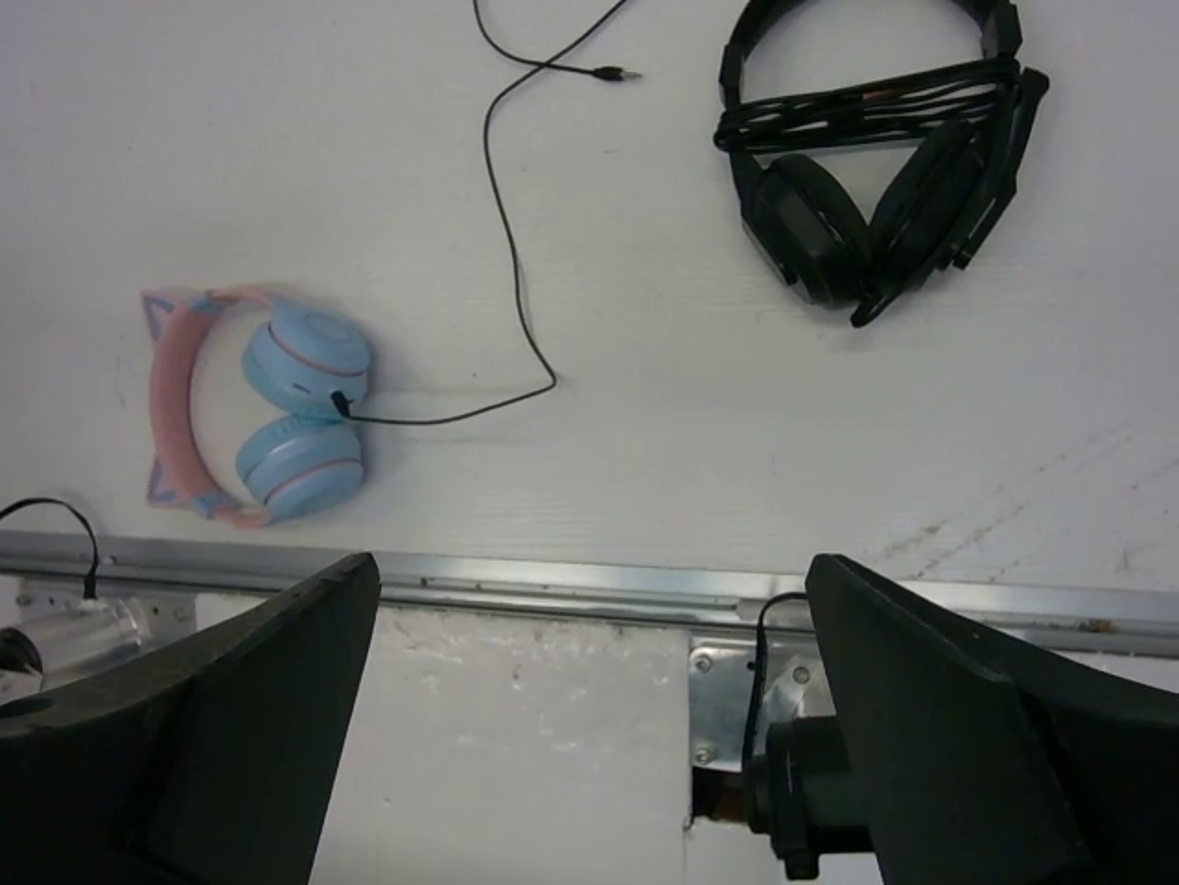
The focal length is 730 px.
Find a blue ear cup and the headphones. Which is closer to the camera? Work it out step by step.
Blue ear cup: pixel (301, 465), depth ≈ 47.9 cm
Headphones: pixel (971, 111), depth ≈ 37.9 cm
Depths: 37.9 < 47.9
Answer: headphones
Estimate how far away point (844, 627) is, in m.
0.126
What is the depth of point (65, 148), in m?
0.609
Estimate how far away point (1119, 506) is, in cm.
39.8
